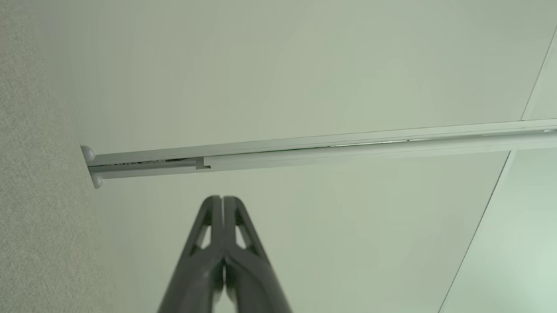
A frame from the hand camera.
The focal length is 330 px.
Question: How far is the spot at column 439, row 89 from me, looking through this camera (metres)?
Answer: The spot at column 439, row 89 sits about 0.792 metres away.

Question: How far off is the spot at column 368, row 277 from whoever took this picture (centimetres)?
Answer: It's 104.8 centimetres away.

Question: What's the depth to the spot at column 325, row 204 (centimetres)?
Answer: It's about 88.0 centimetres away.

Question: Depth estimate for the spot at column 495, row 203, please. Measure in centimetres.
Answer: It's about 102.5 centimetres away.

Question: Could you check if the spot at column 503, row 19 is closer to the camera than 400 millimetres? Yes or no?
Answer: No.

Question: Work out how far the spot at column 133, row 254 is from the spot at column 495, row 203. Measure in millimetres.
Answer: ~1055 millimetres

